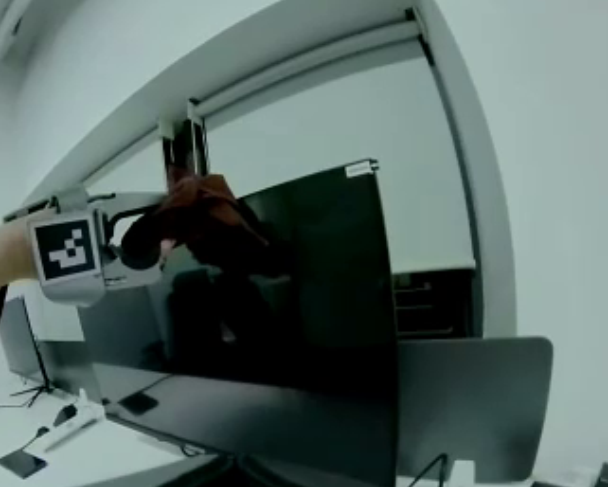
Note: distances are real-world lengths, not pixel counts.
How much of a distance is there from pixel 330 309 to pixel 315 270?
0.141 ft

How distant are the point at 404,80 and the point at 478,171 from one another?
11.67 inches

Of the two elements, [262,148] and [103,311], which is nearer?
[103,311]

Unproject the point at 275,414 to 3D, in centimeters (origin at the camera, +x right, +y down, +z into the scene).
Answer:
(-2.8, 20.7, 31.0)

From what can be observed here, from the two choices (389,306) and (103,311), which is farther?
(103,311)

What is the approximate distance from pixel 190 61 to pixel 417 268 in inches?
32.50

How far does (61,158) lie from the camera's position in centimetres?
97.1

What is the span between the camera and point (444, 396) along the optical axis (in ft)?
1.269

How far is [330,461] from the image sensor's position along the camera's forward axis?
0.283m

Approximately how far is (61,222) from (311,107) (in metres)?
0.773

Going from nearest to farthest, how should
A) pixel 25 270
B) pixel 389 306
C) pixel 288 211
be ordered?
pixel 25 270
pixel 389 306
pixel 288 211

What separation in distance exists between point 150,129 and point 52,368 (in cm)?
113.8

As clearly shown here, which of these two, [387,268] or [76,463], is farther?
[76,463]

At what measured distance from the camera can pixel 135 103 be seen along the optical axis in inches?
32.98

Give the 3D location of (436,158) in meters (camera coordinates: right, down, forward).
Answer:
(0.322, -0.212, 0.704)

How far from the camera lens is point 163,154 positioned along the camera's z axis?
94.6cm

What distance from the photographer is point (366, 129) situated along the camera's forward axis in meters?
0.765

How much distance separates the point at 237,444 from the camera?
13.14 inches

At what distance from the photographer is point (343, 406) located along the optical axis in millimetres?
280

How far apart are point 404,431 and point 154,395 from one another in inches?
17.04

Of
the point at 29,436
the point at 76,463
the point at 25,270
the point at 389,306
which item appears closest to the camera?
the point at 25,270

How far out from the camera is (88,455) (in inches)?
16.97

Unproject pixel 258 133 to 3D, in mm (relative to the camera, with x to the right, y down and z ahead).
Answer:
(-128, -338, 872)
